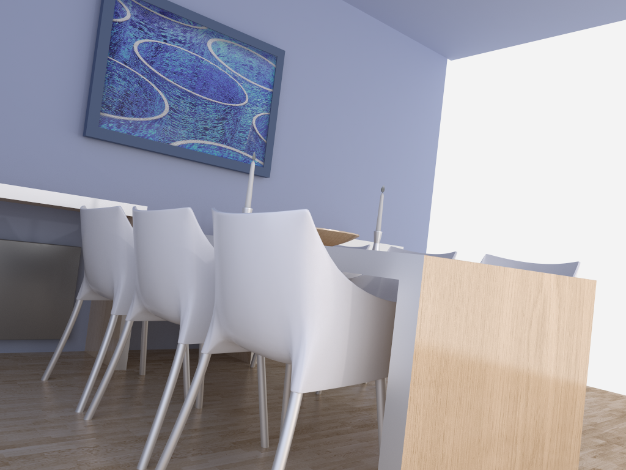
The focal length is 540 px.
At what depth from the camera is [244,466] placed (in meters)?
1.72

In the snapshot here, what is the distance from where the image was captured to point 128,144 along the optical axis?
311cm

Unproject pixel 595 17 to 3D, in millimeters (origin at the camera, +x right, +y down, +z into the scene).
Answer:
(2104, -1617, 4034)

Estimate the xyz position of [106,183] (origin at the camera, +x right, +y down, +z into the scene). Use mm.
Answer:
(-1185, -297, 3113)

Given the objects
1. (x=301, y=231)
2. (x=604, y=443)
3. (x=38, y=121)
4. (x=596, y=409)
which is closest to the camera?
(x=301, y=231)

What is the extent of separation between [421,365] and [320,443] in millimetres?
874

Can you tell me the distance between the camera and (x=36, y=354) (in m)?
2.87

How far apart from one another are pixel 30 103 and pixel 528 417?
8.99 ft

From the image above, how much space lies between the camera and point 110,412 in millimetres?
2074

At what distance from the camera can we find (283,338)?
1.32 metres

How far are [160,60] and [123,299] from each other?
5.51 feet

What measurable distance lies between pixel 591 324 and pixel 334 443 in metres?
1.03

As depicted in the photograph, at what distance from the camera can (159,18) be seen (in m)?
3.20

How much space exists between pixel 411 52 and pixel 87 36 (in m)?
2.83

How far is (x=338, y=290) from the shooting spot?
1335 mm

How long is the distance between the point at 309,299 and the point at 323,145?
3.01 metres

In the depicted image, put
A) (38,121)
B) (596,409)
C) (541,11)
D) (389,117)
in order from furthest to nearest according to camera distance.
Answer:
1. (389,117)
2. (541,11)
3. (596,409)
4. (38,121)

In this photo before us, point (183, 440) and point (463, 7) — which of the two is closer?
point (183, 440)

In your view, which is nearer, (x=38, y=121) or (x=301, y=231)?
(x=301, y=231)

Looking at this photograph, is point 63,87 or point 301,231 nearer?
point 301,231

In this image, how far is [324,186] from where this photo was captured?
420cm

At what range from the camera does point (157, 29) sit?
3.20m

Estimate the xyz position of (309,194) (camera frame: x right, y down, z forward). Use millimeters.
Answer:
(-25, -303, 4106)
